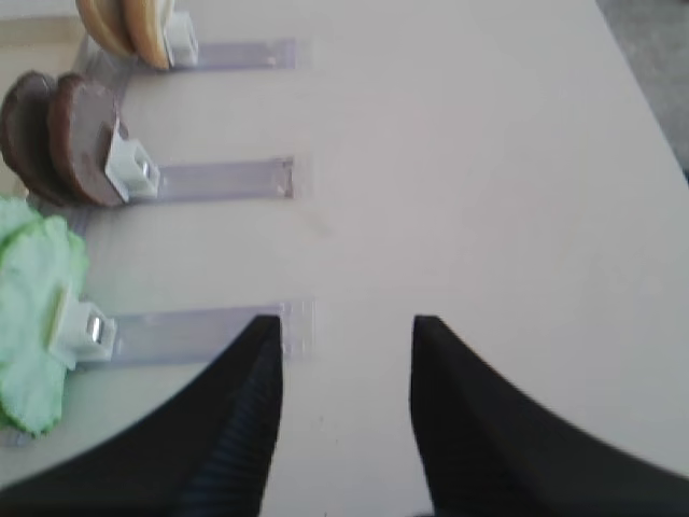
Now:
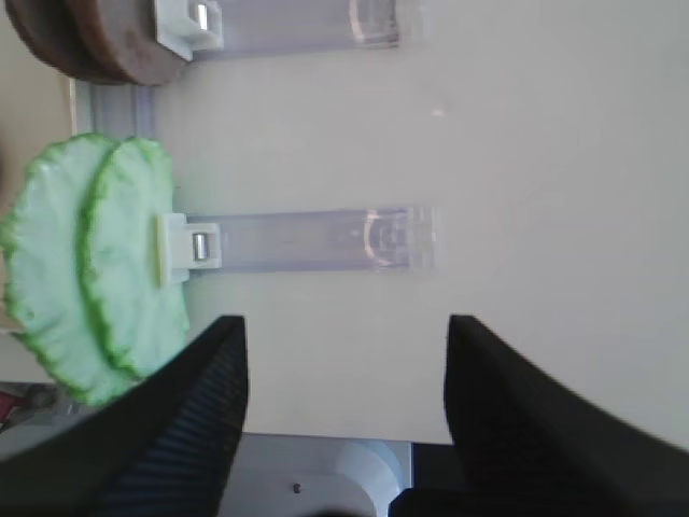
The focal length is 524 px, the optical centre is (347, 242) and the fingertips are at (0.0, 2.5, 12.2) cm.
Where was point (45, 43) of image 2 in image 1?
[18, 151]
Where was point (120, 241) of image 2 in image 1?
[27, 277]
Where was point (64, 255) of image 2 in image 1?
out of view
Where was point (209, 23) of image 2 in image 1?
[149, 174]
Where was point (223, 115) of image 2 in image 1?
[144, 242]
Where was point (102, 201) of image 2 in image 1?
[25, 235]
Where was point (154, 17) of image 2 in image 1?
[107, 158]
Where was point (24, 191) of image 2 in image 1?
out of view
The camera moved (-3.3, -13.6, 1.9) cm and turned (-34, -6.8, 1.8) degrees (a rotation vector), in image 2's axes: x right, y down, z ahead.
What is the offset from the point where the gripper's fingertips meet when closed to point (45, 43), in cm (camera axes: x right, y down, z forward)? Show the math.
In image 1: (18, 151)
Lens distortion: small
Corrected for the turn = (18, 151) rotated by (34, 6.8, -1.8) degrees = (-1, -220)
Parallax in y = -220 - 43 = -263 px
Pixels from centre = -220 - 242 = -462 px
Depth = (focal length * move down - pixels from centre * move ahead) / parallax = (524 * (-13.6) - (-462) * 1.9) / (-263) = (-7126.4 - (-877.8)) / (-263) = -6248.6 / (-263) = 23.8 cm
Right of the camera ≈ -13.6 cm
Down from the camera ≈ -8.9 cm
Offset = (right, down, depth) - fingertips = (-13.6, -8.9, 23.8) - (0.0, 2.5, 12.2) = (-13.6, -11.4, 11.6) cm
Would closing now pinch that exact spot? no
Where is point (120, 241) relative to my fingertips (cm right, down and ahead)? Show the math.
In image 1: (27, 277)
Lens distortion: small
Corrected for the turn = (27, 277) rotated by (34, 6.8, -1.8) degrees = (67, -43)
Parallax in y = -43 - 241 = -284 px
Pixels from centre = -43 - 242 = -285 px
Depth = (focal length * move down - pixels from centre * move ahead) / parallax = (524 * (-13.6) - (-285) * 1.9) / (-284) = (-7126.4 - (-541.5)) / (-284) = -6584.9 / (-284) = 23.2 cm
Right of the camera = (x - centre x) * depth / focal length = (120 - 347) * 23.2 / 524 = -10.1 cm
Down from the camera = (y - centre y) * depth / focal length = (241 - 242) * 23.2 / 524 = 0.0 cm
Offset = (right, down, depth) - fingertips = (-10.1, 0.0, 23.2) - (0.0, 2.5, 12.2) = (-10.1, -2.5, 11.0) cm
Would closing now pinch that exact spot? no
